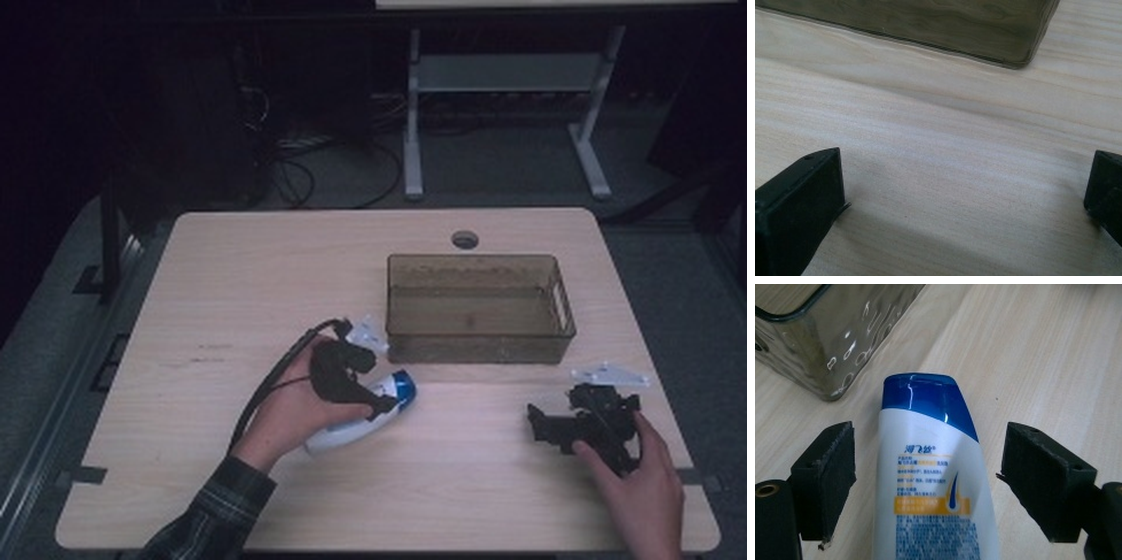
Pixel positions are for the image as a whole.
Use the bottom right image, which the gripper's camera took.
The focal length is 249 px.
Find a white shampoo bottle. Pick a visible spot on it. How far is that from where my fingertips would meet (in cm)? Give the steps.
Where the fingertips would meet: at (930, 436), depth ≈ 11.2 cm
White shampoo bottle: at (934, 496), depth ≈ 11.0 cm
Forward = object depth − fingertip depth = 11.0 − 11.2 = -0.2 cm
Right of the fingertips ≈ 0.2 cm
Down from the fingertips ≈ 2.6 cm
Straight-line distance = √(forward² + right² + down²) = √((-0.2)² + 0.2² + 2.6²) = 2.6 cm
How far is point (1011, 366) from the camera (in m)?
0.17
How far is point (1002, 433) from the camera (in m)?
0.16
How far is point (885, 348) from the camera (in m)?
0.18
